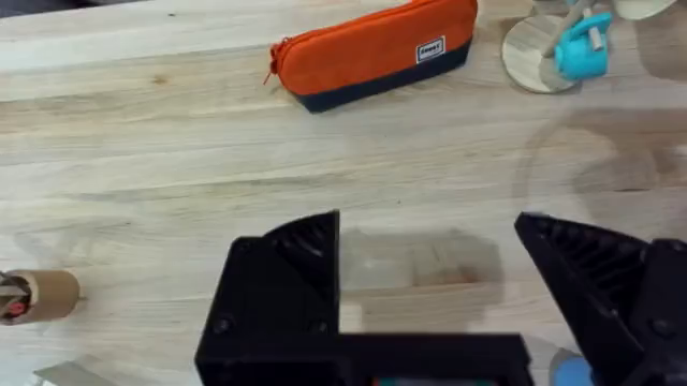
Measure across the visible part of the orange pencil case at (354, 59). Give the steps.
True size ≈ 23.4 cm
Edge pixels: (281, 81), (476, 23)
Size in pixels = √((476 - 281)² + (81 - 23)²) = 203 px
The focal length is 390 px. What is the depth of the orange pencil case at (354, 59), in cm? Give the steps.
Distance from the camera = focal length × true size / size in pixels = 390 × 23.4 / 203 = 45.0 cm
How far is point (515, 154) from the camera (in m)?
0.458
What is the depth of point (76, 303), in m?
0.473
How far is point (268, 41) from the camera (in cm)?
53.3
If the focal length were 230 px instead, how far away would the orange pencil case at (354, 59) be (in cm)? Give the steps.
Distance from the camera = focal length × true size / size in pixels = 230 × 23.4 / 203 = 26.5 cm
